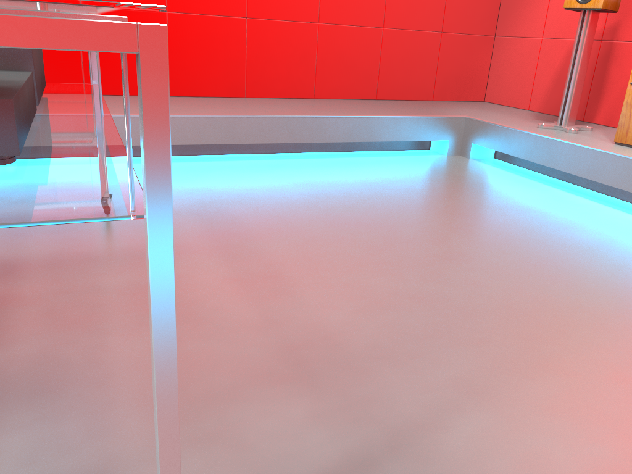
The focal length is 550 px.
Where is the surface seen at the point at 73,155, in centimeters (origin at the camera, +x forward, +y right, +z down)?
(84, -37, -12)

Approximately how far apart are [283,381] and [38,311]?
2.16 feet

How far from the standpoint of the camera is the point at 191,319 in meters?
1.35

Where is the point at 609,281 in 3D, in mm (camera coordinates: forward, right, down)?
(1733, 929, 142)

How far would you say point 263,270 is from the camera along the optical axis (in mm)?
1654

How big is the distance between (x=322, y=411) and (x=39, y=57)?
1.08 meters

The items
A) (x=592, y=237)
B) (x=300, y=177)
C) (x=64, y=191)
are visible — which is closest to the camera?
(x=64, y=191)

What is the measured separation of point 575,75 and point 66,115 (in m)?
2.78

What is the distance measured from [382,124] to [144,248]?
1.90m

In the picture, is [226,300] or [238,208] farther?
[238,208]

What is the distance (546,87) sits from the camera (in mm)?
3845

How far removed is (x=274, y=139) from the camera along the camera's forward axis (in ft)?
9.91

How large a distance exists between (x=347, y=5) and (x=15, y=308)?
123 inches

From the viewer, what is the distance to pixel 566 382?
119 centimetres

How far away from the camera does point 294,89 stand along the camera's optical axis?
3796 millimetres

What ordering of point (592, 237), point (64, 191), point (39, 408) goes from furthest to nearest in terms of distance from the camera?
point (592, 237), point (39, 408), point (64, 191)

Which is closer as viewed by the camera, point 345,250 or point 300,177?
point 345,250

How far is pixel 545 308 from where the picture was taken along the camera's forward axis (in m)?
1.52

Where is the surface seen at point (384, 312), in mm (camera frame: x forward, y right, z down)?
(1443, 180, 199)

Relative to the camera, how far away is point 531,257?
1896 mm

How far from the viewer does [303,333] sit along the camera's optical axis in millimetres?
1317

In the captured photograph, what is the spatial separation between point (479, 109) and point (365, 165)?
128 cm

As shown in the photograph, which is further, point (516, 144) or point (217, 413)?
point (516, 144)
